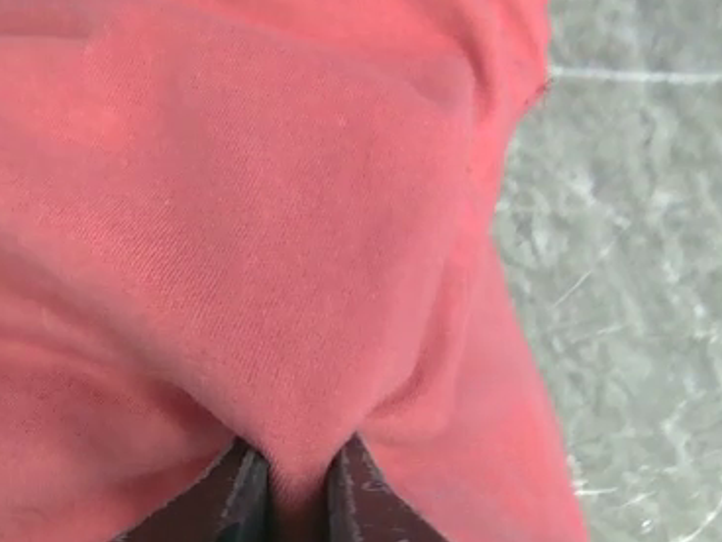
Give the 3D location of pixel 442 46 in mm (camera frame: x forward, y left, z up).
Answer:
(179, -18, 50)

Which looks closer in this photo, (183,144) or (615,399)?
(183,144)

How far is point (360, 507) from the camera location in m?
0.097

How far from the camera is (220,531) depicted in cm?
8.9

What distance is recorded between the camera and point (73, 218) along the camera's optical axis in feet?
0.443

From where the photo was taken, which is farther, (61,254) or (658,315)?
(658,315)

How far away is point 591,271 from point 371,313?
0.318m

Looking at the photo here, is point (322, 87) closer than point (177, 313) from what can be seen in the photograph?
No

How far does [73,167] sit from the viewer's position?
139 mm

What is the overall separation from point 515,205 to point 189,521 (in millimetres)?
348

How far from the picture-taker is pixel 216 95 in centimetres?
15.1

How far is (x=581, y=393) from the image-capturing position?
16.90 inches

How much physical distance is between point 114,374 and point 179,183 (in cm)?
3.9

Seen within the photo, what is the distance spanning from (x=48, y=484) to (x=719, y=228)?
0.432 meters

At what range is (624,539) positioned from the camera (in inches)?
17.21

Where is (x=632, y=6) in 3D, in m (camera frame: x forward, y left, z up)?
(0.452, -0.153, 0.148)

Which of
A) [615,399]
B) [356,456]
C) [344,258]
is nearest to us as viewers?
[356,456]

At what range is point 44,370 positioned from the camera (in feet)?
0.481

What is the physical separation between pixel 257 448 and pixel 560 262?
12.82 inches

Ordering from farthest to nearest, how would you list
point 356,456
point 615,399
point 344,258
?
point 615,399
point 344,258
point 356,456

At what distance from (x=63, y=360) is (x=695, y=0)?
0.445 metres

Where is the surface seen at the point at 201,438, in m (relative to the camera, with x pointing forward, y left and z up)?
(0.146, 0.031, -0.033)

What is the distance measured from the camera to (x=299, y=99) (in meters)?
0.154
